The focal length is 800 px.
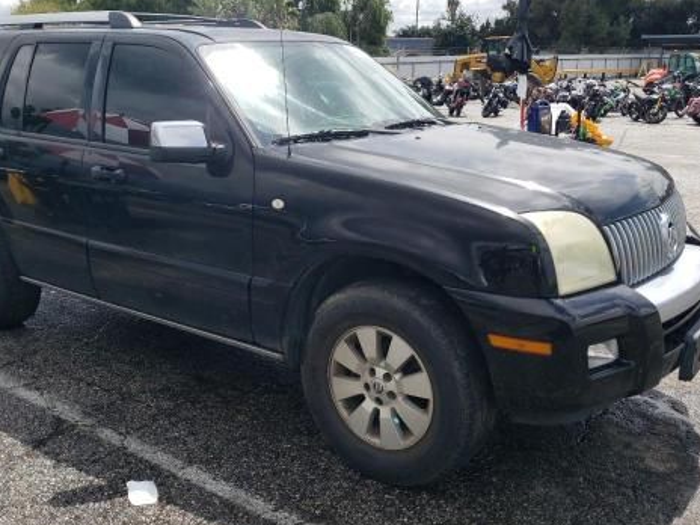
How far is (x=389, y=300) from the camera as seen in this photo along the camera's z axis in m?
3.08

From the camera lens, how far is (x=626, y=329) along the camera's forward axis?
2.94 m

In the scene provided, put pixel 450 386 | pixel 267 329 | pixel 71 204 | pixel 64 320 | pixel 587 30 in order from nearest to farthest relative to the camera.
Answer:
pixel 450 386, pixel 267 329, pixel 71 204, pixel 64 320, pixel 587 30

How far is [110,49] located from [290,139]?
1.25 meters

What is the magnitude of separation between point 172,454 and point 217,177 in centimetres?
125

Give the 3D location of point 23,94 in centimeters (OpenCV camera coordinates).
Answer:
(-188, -97, 455)

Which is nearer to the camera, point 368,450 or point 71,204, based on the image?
point 368,450

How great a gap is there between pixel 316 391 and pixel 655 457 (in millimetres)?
1527

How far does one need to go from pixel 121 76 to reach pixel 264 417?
187 cm

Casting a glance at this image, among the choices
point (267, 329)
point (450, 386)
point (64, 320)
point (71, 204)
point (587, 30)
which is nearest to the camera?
point (450, 386)

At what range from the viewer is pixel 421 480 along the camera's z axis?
3.17 meters

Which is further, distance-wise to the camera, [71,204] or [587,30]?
[587,30]

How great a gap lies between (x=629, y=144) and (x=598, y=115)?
6996mm

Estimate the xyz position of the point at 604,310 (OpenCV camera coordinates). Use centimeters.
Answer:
(90, 17, 289)

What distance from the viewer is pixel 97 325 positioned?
5.29 metres

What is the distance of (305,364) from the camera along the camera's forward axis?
3.42 m

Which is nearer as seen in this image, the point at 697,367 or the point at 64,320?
the point at 697,367

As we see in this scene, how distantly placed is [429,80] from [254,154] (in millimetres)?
26728

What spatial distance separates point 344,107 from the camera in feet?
13.1

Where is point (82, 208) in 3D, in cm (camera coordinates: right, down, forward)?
(-140, -28, 417)

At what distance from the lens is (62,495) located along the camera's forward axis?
321 centimetres

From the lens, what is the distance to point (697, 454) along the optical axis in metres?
3.63

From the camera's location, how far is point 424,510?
314 cm
